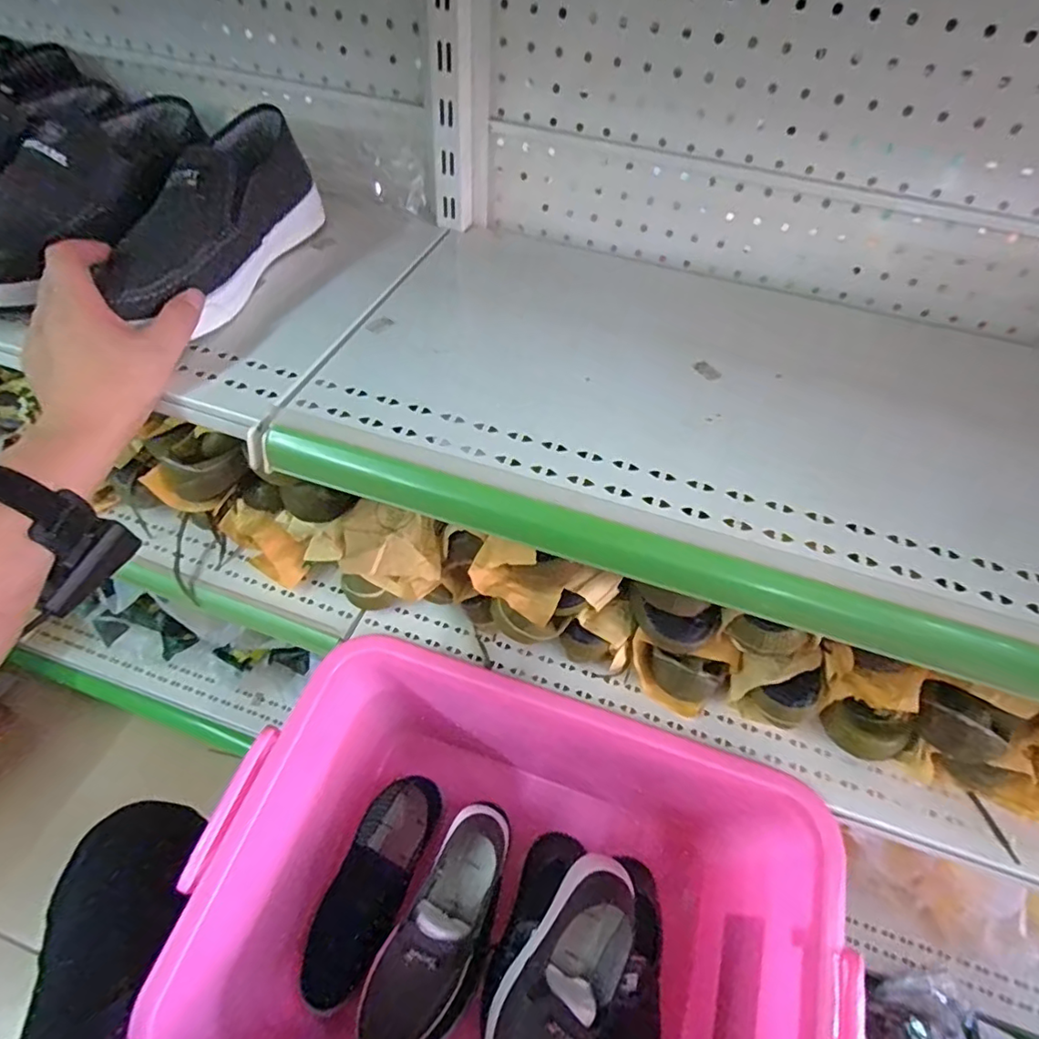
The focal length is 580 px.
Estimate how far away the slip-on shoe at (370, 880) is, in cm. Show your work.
Edges: (424, 778), (310, 1009)
Physical span across the view ≈ 32.1 cm
Span in pixels = sqrt((424 - 310)^2 + (1009 - 778)^2) = 258 px
Distance = focal length * physical span / span in pixels = 580 * 32.1 / 258 = 72.2 cm
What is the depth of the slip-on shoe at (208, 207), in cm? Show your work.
Edges: (292, 134), (118, 316)
Physical span across the view ≈ 20.3 cm
Span in pixels = sqrt((292 - 118)^2 + (316 - 134)^2) = 252 px
Distance = focal length * physical span / span in pixels = 580 * 20.3 / 252 = 46.7 cm
